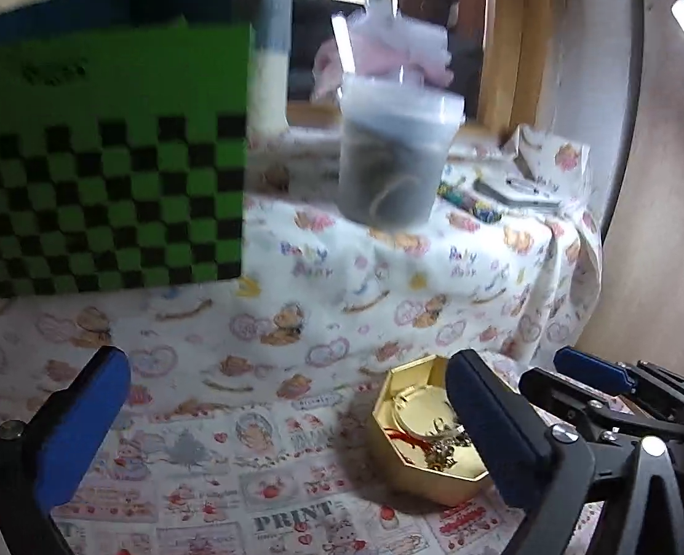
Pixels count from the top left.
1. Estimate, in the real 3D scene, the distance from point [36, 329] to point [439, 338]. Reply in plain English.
I get 13.2 inches.
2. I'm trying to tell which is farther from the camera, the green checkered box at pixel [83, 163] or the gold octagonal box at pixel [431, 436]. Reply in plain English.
The gold octagonal box sits farther back.
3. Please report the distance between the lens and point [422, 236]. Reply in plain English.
11.1 inches from the camera.
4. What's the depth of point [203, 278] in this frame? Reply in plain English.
Looks like 7.6 inches.
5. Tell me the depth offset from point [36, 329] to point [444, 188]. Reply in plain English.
6.9 inches farther.
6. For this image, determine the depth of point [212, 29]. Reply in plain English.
I'd estimate 4.9 inches.
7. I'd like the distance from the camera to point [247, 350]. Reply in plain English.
10.3 inches from the camera.
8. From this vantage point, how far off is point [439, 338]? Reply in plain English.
Depth: 13.9 inches.
